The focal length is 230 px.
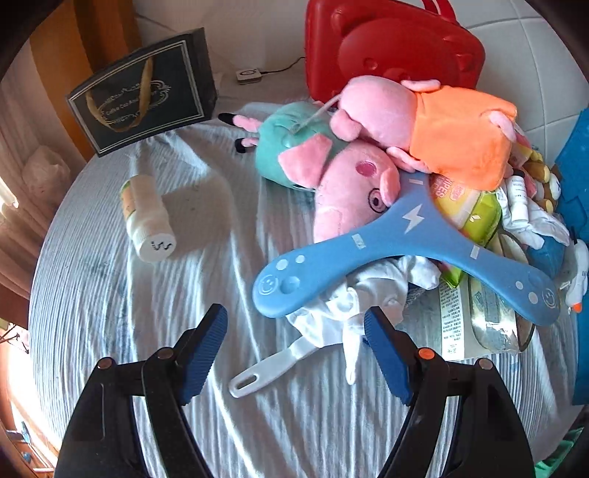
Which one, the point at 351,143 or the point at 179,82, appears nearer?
the point at 351,143

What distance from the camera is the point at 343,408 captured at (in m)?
0.15

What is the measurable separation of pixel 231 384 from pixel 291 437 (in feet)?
0.22

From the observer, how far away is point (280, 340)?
6.95 inches

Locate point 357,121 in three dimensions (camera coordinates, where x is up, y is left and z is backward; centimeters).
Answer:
(11.3, -5.7, -17.3)

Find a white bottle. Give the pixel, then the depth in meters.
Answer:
(147, 216), 0.183 meters

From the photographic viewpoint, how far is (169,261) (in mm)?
210

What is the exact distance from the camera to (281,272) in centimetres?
17.6

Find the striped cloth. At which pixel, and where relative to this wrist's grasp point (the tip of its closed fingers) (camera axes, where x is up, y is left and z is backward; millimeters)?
[121,293], offset (-15, 189, -62)

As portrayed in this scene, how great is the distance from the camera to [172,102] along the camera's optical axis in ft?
0.93

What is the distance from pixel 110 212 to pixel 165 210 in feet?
0.44

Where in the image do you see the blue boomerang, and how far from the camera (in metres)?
(401, 250), 0.152 metres

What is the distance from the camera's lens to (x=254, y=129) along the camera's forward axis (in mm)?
221

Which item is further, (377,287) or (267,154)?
(267,154)

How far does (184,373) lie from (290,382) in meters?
0.12

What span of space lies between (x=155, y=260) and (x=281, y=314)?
14.3cm

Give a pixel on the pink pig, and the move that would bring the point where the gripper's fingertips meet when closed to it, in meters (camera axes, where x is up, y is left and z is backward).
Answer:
(353, 191), offset (0.083, -0.050, -0.050)

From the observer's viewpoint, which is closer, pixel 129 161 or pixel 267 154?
pixel 267 154

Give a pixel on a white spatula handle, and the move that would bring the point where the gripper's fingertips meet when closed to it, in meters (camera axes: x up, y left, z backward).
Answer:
[263,371], offset (-0.062, 0.023, -0.029)

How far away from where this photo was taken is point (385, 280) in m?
0.15

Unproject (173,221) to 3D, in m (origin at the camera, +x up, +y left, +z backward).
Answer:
(0.031, 0.138, -0.234)

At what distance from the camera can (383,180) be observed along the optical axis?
6.93 inches
